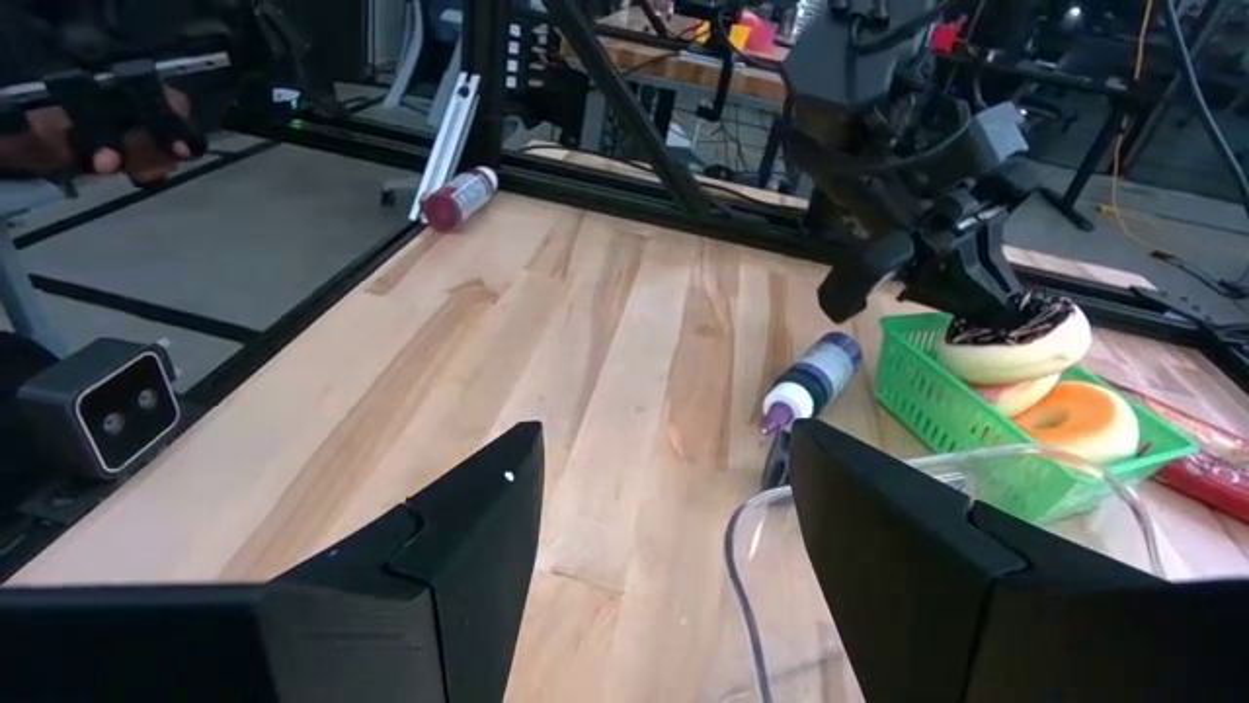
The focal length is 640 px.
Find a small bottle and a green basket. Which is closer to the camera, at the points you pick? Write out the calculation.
Small bottle: at (816, 377), depth ≈ 39.7 cm
Green basket: at (1043, 491), depth ≈ 31.9 cm
Depths: 31.9 < 39.7
Closer: green basket
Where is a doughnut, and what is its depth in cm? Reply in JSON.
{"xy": [1082, 420], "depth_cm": 35.3}
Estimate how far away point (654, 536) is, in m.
0.314
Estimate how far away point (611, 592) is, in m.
0.284
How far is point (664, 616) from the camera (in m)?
0.278
